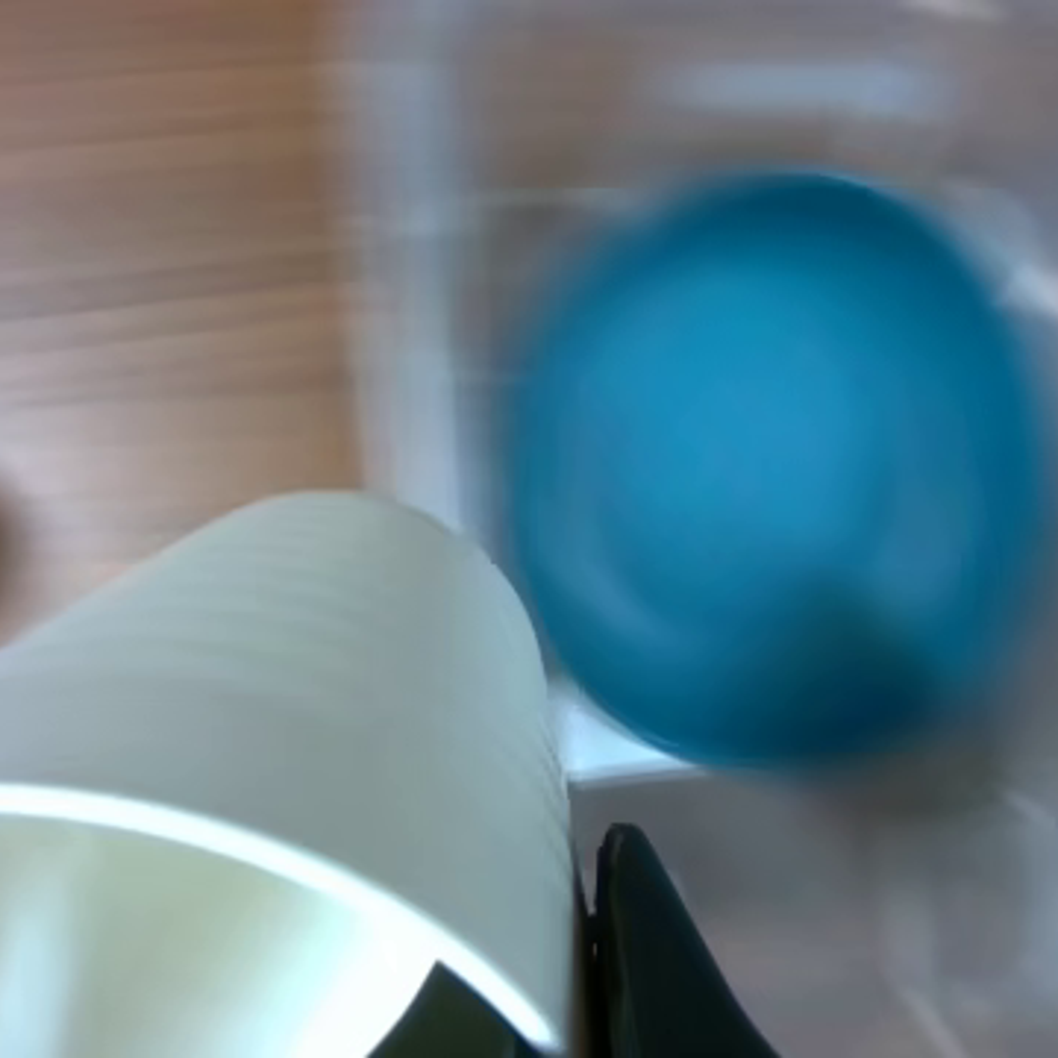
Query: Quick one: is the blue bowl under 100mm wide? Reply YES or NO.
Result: NO
